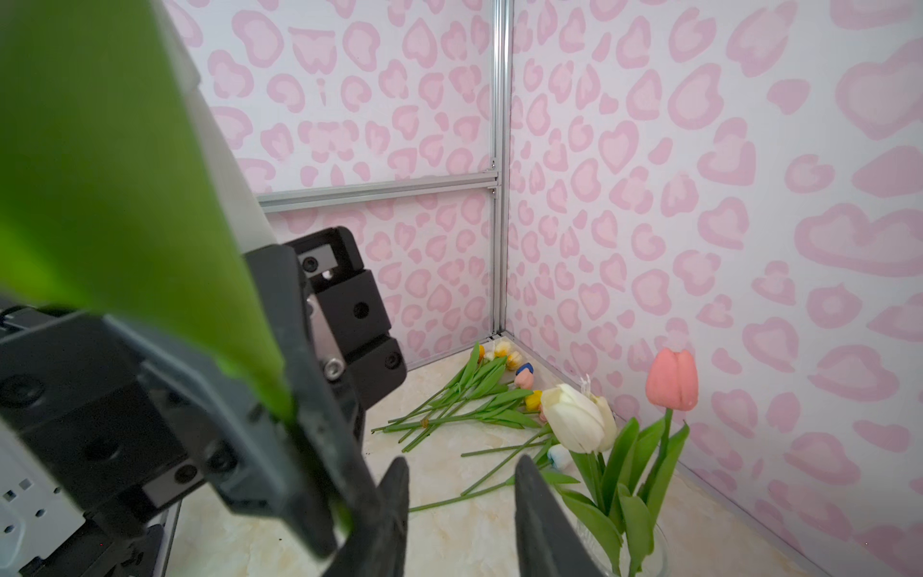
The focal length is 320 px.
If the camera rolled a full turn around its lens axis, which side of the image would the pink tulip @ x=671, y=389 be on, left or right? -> right
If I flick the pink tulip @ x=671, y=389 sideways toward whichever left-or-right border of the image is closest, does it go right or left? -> right
